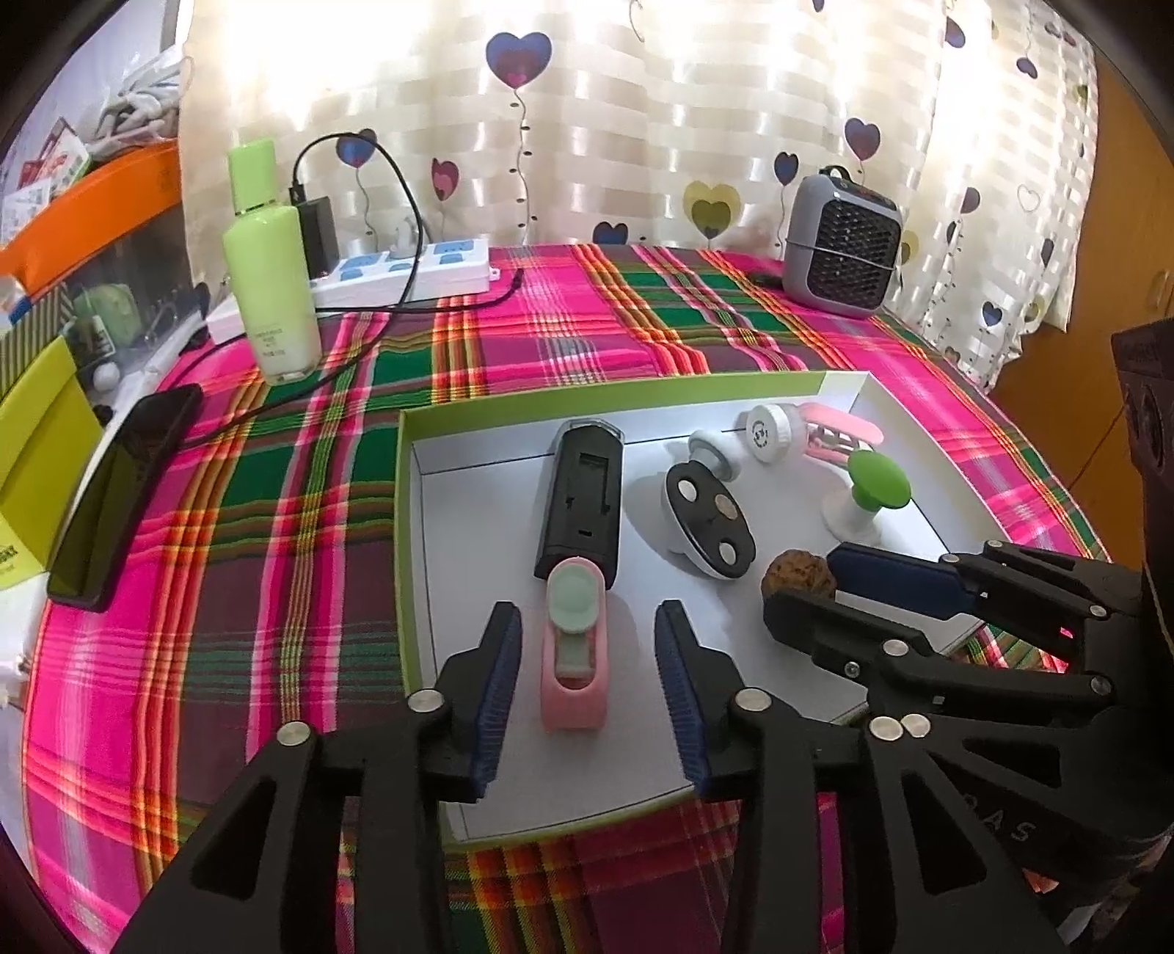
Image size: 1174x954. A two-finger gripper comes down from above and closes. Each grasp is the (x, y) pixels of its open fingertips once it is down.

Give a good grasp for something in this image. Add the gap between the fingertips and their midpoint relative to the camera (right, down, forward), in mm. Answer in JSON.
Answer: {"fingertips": [[559, 783], [584, 868]], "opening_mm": 26, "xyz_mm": [-4, 86, 96]}

